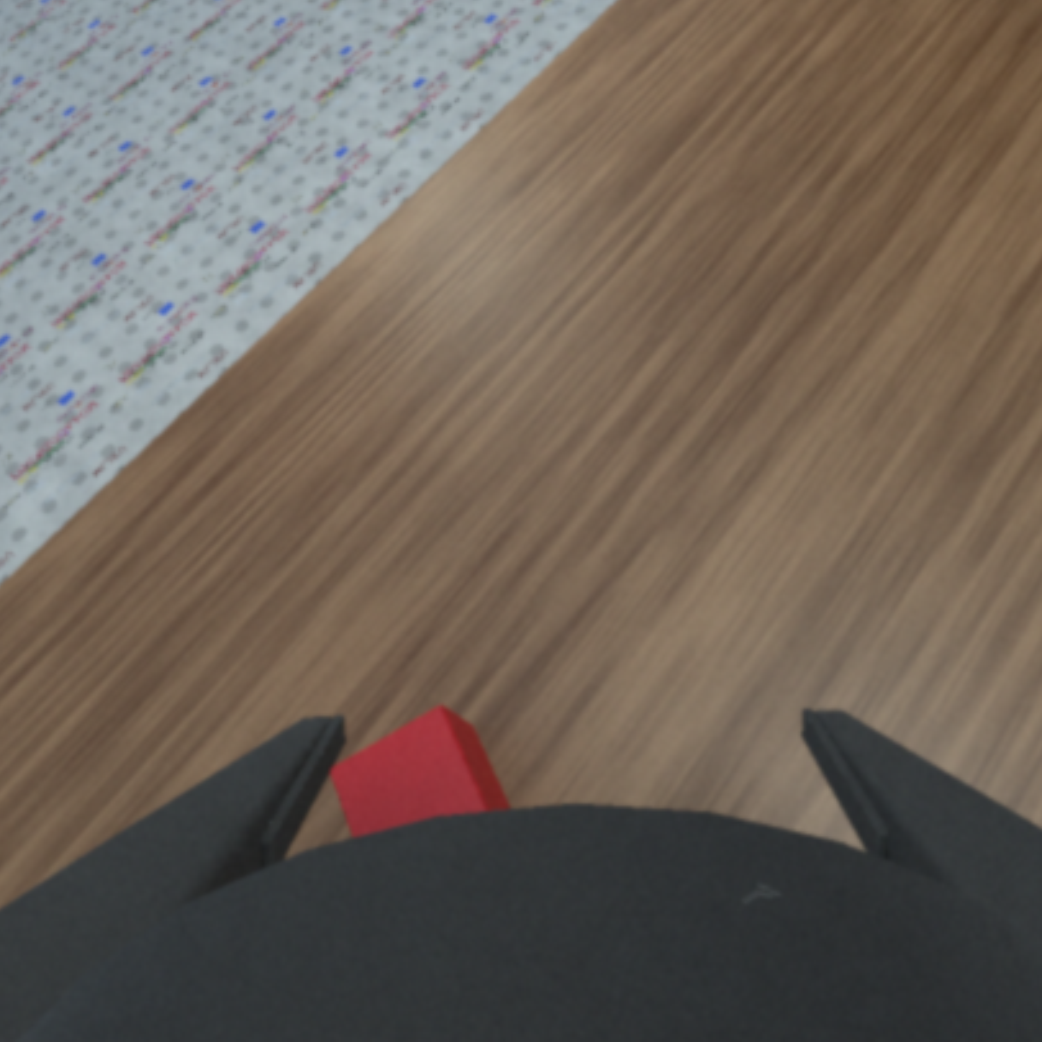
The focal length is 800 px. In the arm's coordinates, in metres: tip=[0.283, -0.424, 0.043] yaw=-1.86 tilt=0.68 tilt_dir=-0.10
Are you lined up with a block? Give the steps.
Block: at (417, 776)
Spot straight below the gripper: (634, 796)
Gap right in the image ≈ -0.052 m
Gap up in the image ≈ 0.003 m
Image right, in the arm's axes = (cos(yaw), sin(yaw)) = (cos(-1.86), sin(-1.86)) = (-0.285, -0.958)
Image up, in the arm's axes = (-sin(yaw), cos(yaw)) = (0.958, -0.285)
Move = gap right · image right + gap up · image up = -0.052 · (-0.285, -0.958) + 0.003 · (0.958, -0.285) = (0.018, 0.049) m
New position = tip + move = (0.283, -0.424) + (0.018, 0.049) = (0.301, -0.375) m
Length of the move = √(0.018² + 0.049²) = 0.052 m
Lined up (within 0.02 m)? 0.052 ≥ 0.02, so no
